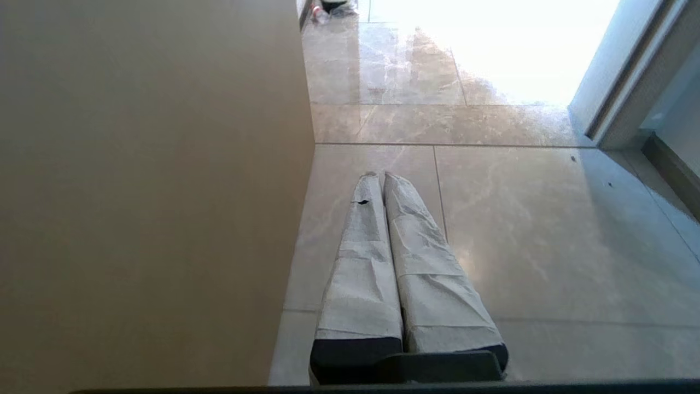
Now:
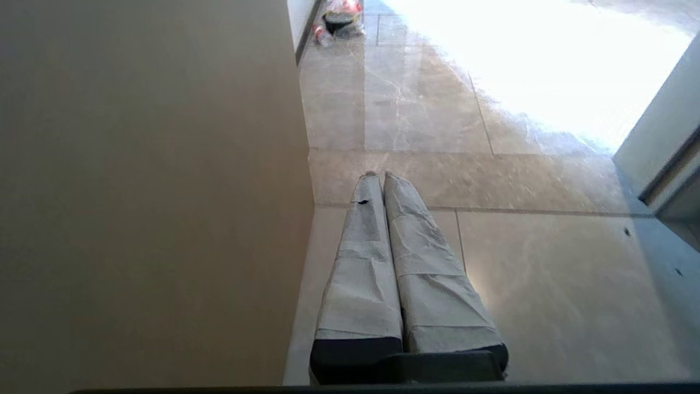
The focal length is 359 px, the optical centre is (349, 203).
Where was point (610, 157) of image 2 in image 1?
[565, 106]
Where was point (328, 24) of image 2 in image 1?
[324, 4]
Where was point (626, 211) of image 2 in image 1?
[575, 144]
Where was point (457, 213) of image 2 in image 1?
[434, 148]
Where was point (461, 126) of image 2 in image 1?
[441, 84]
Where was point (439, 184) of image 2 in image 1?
[420, 127]
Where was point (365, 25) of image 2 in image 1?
[358, 5]
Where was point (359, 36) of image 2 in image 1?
[352, 15]
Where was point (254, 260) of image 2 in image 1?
[273, 141]
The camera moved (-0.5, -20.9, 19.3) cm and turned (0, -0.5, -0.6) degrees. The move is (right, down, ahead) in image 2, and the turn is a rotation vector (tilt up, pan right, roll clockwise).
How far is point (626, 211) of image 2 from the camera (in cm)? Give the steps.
In image 1: (575, 144)
Lens distortion: small
Without the rotation = (575, 144) rotated by (0, 0.5, 0.6) degrees = (580, 146)
Disparity in y = 146 − 211 = -65 px
Pixels from centre = 146 − 203 = -57 px
Depth = (focal length × move down − pixels from centre × move ahead) / disparity = (359 × (-20.9) − (-57) × 19.3) / (-65) = (-7503.1 − (-1100.1)) / (-65) = -6403 / (-65) = 98.5 cm
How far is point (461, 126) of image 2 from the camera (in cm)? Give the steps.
In image 1: (441, 84)
Lens distortion: small
Without the rotation = (441, 84) rotated by (0, 0.5, 0.6) degrees = (446, 85)
Disparity in y = 85 − 126 = -41 px
Pixels from centre = 85 − 203 = -118 px
Depth = (focal length × move down − pixels from centre × move ahead) / disparity = (359 × (-20.9) − (-118) × 19.3) / (-41) = (-7503.1 − (-2277.4)) / (-41) = -5225.7 / (-41) = 127.5 cm
